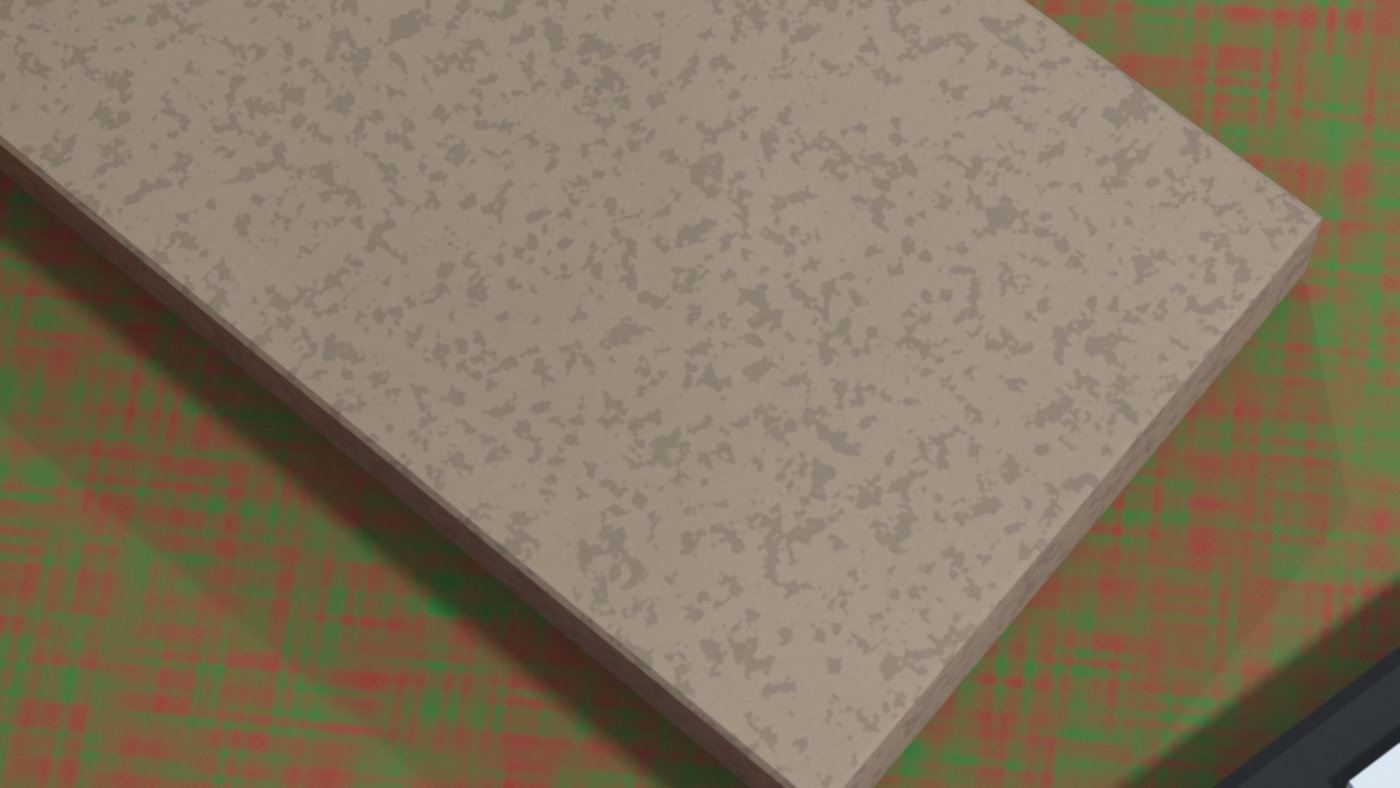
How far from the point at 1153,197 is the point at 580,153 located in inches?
2.79

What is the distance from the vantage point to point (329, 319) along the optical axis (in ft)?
1.356

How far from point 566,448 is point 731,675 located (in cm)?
3.5

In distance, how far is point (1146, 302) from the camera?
40.8 cm

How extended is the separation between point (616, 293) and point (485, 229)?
1.8 centimetres

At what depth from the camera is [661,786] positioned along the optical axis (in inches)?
16.27

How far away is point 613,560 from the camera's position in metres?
0.402

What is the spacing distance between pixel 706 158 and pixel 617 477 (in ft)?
0.140

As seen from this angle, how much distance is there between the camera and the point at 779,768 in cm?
39.2

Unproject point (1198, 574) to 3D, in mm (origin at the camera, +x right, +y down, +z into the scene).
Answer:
(62, 22, 418)

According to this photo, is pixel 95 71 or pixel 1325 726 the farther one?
pixel 95 71

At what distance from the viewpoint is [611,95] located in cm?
42.1

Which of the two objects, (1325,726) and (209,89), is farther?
(209,89)

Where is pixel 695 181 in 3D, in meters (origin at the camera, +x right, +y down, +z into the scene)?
(-0.001, -0.026, 0.417)

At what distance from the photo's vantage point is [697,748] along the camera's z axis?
41.5 cm

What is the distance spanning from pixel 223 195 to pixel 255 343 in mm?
20

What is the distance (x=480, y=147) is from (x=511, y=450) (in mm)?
40

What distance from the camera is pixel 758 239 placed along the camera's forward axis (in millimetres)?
414

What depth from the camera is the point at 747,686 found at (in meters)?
0.396

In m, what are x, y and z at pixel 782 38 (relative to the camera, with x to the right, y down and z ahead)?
(0.010, -0.045, 0.422)
